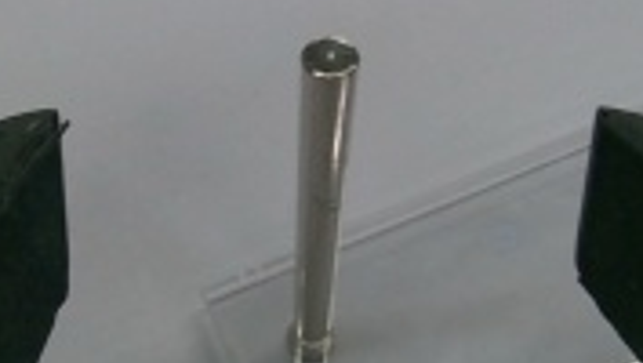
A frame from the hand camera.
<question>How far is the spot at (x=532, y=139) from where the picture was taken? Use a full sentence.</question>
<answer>Looking through the camera, the spot at (x=532, y=139) is about 16.7 cm away.</answer>
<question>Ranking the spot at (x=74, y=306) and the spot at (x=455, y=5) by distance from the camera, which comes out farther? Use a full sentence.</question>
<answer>Comparing the spot at (x=74, y=306) with the spot at (x=455, y=5), the object at greater depth is the spot at (x=455, y=5).</answer>
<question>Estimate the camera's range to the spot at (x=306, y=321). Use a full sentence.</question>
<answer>From the lens, the spot at (x=306, y=321) is about 13.4 cm away.</answer>
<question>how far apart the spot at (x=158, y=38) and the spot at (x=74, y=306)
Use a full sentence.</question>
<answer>The direct distance between the spot at (x=158, y=38) and the spot at (x=74, y=306) works out to 7.0 cm.</answer>
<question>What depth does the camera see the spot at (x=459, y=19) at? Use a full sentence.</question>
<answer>In this image, the depth of the spot at (x=459, y=19) is roughly 18.8 cm.</answer>
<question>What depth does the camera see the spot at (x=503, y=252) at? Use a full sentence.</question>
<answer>Along the camera's viewing axis, the spot at (x=503, y=252) is 15.1 cm out.</answer>
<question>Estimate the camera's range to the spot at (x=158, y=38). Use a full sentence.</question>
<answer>Along the camera's viewing axis, the spot at (x=158, y=38) is 18.1 cm out.</answer>
